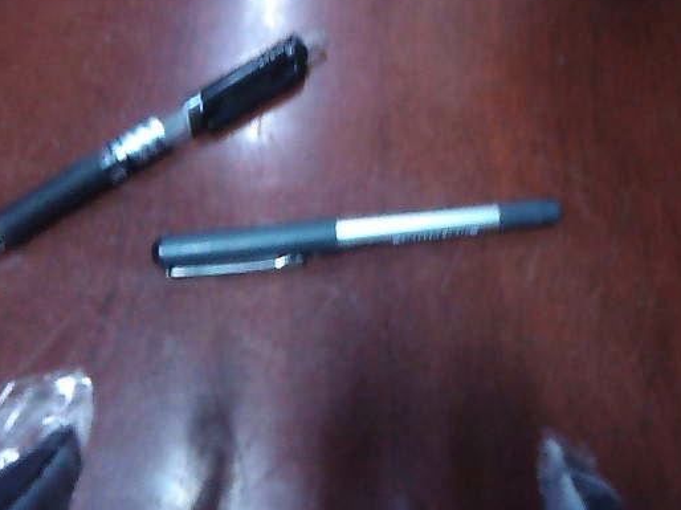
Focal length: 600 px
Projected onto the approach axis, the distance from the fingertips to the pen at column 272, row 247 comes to 10.1 cm.
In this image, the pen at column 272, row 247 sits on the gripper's left.
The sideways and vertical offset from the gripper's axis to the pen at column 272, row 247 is 2.3 cm to the left and 2.4 cm down.
